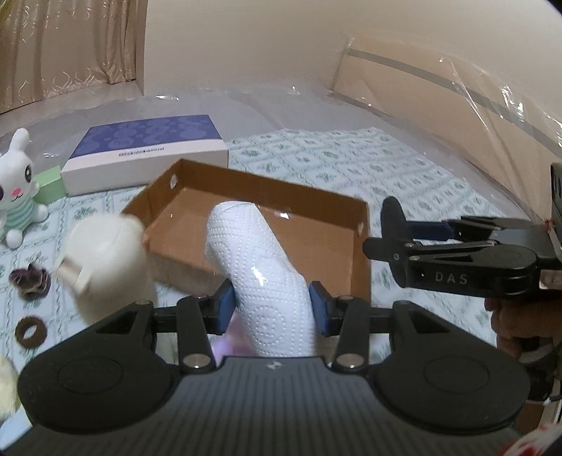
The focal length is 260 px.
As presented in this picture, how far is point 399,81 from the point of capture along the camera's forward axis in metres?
1.186

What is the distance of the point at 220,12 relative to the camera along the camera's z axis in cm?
95.4

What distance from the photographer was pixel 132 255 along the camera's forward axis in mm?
136

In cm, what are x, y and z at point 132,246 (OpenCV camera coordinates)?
(-8.2, 1.5, 13.8)

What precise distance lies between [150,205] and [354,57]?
1.611 m

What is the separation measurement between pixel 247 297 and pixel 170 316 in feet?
0.147

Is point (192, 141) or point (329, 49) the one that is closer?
point (192, 141)

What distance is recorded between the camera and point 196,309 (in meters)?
0.091

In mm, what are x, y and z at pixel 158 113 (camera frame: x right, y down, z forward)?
(-403, -378, 803)

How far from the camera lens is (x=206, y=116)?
0.666 m

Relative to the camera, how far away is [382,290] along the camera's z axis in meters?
0.347

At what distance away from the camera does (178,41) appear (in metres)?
0.960

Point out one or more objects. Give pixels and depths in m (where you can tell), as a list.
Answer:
- white embossed paper-towel roll (261, 276): 0.131 m
- open brown cardboard box (358, 240)
- cream insulated bottle (105, 263): 0.121 m

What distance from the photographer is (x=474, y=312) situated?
319mm

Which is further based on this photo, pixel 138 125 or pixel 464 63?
pixel 464 63

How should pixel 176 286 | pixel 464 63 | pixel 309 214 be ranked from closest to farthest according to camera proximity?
pixel 176 286 < pixel 309 214 < pixel 464 63

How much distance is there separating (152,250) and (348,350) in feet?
0.850

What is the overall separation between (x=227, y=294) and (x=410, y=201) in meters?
0.572
